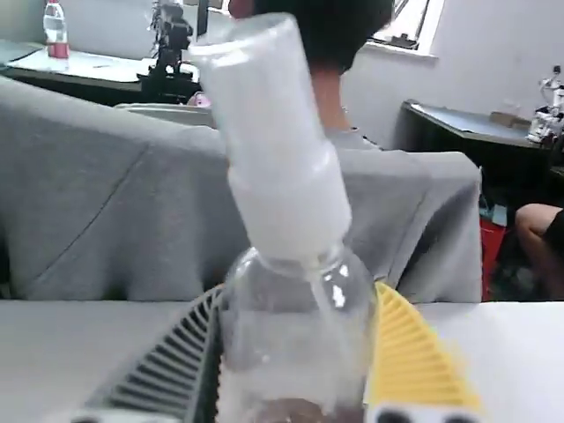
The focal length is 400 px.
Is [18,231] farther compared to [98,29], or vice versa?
[98,29]

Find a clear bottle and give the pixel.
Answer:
(295,353)

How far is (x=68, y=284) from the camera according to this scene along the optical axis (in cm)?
35.7

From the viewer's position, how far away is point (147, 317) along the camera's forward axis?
363mm

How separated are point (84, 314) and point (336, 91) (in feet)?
1.092

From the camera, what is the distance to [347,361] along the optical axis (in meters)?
0.100

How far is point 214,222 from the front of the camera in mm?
347

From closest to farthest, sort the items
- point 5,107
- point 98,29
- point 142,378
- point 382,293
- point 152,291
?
point 142,378
point 382,293
point 5,107
point 152,291
point 98,29

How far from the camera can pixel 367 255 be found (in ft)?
1.257

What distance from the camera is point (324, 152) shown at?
9.0 cm

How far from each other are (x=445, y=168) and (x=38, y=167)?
13.09 inches

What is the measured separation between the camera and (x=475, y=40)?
2262 millimetres

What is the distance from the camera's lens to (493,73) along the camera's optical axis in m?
2.340

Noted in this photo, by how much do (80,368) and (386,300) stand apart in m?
0.285

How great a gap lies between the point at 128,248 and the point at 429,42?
2.377m

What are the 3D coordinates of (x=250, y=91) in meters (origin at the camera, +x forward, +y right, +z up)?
(0.076, -0.006, 0.024)

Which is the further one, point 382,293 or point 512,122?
point 512,122

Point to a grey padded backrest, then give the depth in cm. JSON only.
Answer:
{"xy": [107, 212], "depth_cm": 32.2}

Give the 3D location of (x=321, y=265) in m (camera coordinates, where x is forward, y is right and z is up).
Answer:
(0.097, 0.009, -0.013)
